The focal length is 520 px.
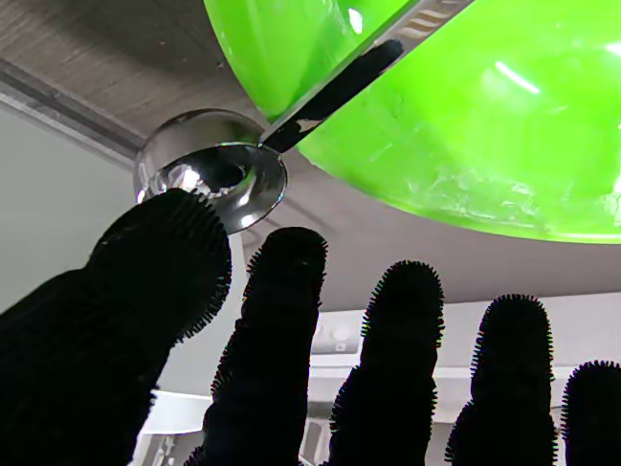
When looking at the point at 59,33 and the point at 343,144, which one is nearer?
the point at 343,144

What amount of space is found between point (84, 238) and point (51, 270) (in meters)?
0.018

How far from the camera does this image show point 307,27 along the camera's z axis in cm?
11.2

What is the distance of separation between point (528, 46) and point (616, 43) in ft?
0.077

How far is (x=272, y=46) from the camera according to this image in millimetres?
108

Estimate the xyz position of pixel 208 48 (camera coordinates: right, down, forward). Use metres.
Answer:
(-0.033, -0.060, 0.173)

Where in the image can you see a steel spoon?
[247, 180]

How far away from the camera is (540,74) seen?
0.144 metres

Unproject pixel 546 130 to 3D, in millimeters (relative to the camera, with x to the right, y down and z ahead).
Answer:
(68, -30, 148)

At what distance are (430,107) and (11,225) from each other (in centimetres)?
12.8

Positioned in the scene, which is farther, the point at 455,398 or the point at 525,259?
the point at 455,398

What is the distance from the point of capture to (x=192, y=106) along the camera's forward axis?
8.10 inches

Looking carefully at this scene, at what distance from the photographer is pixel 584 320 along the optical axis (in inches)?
15.37

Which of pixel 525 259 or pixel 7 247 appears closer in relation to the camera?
pixel 7 247

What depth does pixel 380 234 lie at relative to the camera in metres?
0.322

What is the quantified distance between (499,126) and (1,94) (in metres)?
0.187

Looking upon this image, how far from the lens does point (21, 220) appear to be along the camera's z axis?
16.5 cm

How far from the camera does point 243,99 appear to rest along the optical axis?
7.75 inches
